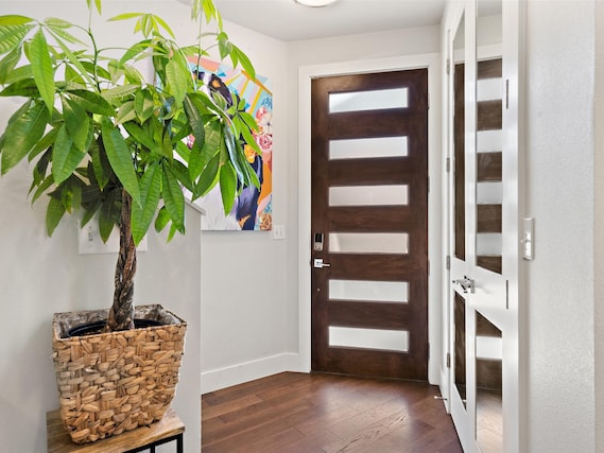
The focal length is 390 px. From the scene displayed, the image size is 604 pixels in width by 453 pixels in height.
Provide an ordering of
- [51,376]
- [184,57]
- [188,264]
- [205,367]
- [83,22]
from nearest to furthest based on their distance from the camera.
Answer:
[184,57], [51,376], [188,264], [83,22], [205,367]

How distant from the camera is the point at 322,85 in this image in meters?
3.06

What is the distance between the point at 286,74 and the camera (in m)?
3.10

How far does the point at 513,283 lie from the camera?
1.20 meters

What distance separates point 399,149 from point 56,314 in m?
2.47

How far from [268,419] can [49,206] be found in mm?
1773

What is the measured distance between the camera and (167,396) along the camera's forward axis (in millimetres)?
1062

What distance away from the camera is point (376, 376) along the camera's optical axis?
295 centimetres

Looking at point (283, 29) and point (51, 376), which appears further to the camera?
point (283, 29)

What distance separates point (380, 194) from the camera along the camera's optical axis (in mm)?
2964

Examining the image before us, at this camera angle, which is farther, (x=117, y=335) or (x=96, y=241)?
(x=96, y=241)

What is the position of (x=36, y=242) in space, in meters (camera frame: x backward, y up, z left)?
(-1.14, -0.05, 0.80)

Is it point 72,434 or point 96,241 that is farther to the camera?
point 96,241

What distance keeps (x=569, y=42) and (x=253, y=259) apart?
7.83ft

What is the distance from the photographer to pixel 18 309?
1116 mm

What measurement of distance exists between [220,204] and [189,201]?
1.38 m

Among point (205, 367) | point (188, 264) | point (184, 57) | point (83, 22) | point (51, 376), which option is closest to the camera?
point (184, 57)

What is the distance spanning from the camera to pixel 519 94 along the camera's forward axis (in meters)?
1.15

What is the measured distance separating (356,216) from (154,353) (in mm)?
2174

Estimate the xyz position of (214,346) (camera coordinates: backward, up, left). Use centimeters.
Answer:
(-272, -85, 62)

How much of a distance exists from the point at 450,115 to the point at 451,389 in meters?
1.66

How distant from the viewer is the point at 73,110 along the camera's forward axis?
0.76 metres

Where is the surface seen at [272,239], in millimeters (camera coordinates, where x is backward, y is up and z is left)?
(-3041, -100, 236)
